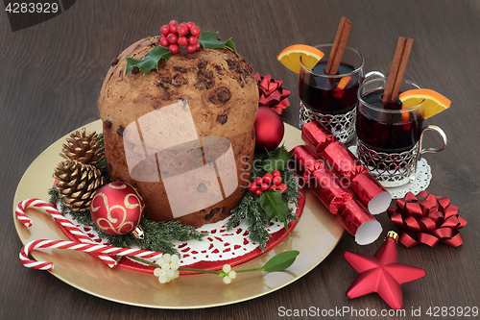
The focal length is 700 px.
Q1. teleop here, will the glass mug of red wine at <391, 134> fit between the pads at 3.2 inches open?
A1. no

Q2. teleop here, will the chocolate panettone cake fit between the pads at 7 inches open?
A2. yes

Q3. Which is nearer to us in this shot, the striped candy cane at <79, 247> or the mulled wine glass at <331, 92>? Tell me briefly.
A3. I'd say the striped candy cane.

